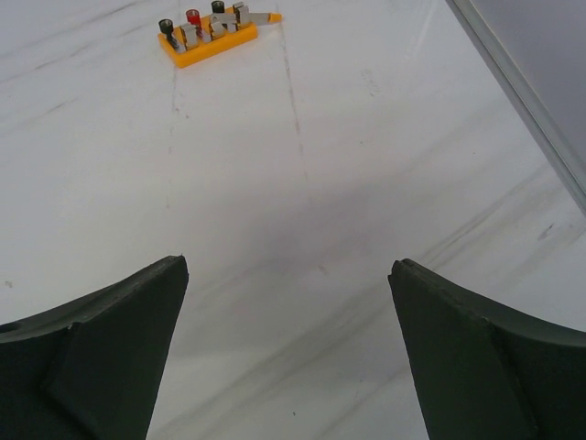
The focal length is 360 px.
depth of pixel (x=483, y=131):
27 cm
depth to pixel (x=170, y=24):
29 cm
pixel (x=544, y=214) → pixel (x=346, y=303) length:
15 cm
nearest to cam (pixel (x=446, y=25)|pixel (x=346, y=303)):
Pixel (x=346, y=303)
